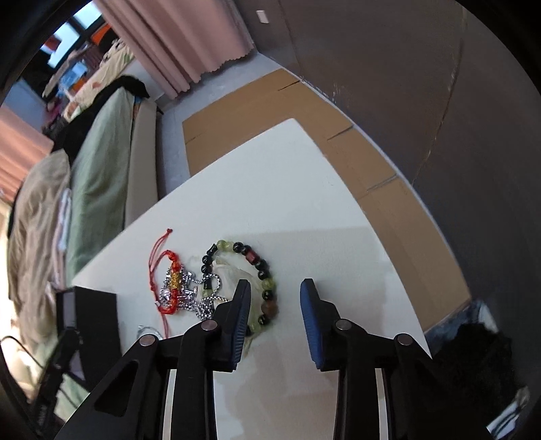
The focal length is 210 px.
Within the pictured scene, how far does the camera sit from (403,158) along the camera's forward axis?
504 mm

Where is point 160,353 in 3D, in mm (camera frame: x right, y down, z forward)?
(-45, 48, 64)

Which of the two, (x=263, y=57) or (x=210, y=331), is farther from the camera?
(x=263, y=57)

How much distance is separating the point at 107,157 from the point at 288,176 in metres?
0.673

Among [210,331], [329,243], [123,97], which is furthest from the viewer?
[123,97]

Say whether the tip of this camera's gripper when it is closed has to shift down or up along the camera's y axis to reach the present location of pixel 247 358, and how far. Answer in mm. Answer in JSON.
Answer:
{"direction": "down", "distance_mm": 49}

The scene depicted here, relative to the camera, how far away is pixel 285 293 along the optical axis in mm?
130

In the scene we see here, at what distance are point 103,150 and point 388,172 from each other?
0.925 m

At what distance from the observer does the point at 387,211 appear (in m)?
0.537

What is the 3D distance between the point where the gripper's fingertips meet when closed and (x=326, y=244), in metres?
0.044

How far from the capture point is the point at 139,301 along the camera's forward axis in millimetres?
170

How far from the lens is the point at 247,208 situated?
0.159 metres

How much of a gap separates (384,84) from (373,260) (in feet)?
1.746

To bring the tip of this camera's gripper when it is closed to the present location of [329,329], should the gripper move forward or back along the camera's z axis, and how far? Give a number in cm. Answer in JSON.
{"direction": "back", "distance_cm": 5.1}

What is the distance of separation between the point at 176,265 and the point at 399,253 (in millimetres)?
539

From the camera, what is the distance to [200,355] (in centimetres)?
6.1

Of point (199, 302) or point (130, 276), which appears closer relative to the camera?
point (199, 302)

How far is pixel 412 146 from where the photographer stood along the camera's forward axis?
17.02 inches

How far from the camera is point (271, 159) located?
0.542 ft

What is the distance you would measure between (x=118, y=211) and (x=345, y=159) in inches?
28.18

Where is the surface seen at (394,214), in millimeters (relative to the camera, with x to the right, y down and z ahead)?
(346, -53, 527)

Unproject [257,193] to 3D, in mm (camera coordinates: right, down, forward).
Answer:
(-13, -31, 160)

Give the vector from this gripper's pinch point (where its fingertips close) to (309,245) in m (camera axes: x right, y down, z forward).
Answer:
(0.022, -0.028, 0.005)

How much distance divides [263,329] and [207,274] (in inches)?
2.23

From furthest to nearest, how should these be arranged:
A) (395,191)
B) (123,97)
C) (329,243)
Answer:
(123,97) > (395,191) > (329,243)

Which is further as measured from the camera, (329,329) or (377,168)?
(377,168)

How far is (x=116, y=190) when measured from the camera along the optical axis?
0.486 meters
